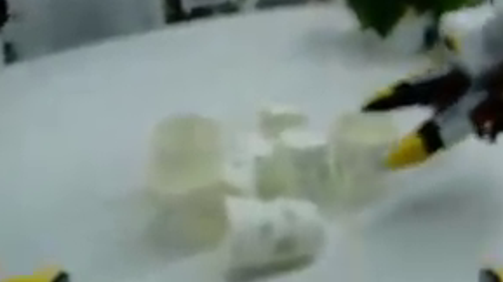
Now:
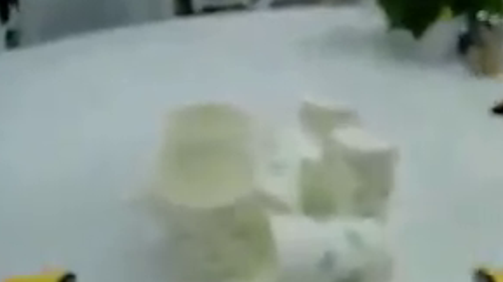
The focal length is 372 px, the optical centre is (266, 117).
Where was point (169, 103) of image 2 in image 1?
[158, 110]
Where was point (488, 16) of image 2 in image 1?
[447, 13]
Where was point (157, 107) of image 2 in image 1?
[148, 114]
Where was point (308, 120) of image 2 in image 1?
[265, 125]
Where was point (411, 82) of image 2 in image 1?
[374, 80]
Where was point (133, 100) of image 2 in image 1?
[127, 109]
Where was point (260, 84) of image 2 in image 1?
[236, 89]
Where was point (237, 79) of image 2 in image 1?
[217, 85]
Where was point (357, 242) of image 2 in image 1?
[292, 217]
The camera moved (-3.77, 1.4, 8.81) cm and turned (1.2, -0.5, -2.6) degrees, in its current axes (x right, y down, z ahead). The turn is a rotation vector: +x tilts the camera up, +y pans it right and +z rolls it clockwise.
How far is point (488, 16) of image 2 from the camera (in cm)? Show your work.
Same point in image 1: (447, 13)
Lens distortion: too large to triangulate
Depth: about 69.7 cm
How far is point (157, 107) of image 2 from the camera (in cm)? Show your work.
Same point in image 1: (148, 114)
Lens distortion: too large to triangulate
Depth: about 52.3 cm
